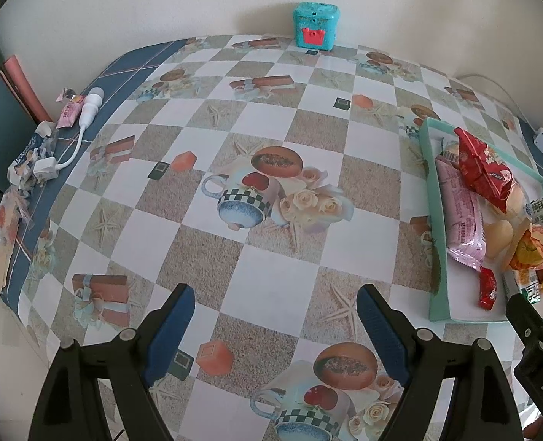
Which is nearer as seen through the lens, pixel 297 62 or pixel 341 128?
pixel 341 128

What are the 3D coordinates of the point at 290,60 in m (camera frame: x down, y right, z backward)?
(-0.273, 0.032, -0.331)

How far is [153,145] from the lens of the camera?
262 mm

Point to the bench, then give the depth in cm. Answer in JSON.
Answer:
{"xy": [275, 267], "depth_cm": 18.9}

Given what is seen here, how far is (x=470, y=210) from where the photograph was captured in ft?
0.505

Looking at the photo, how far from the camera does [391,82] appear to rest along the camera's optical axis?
297mm

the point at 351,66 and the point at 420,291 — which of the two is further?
the point at 351,66

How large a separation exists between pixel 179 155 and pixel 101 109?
27.9 centimetres

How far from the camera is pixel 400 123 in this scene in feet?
0.834

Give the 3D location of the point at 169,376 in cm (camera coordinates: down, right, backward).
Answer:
(12.9, -8.6, -15.0)

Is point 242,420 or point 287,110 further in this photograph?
point 287,110

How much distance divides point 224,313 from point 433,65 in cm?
58.2

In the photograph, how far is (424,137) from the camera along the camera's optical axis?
0.724 feet

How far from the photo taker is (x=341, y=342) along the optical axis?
0.159 meters

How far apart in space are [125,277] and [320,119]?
0.277 meters

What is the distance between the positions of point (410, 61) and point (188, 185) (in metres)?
0.482

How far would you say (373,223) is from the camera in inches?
7.85

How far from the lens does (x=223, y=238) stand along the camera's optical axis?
0.667 ft
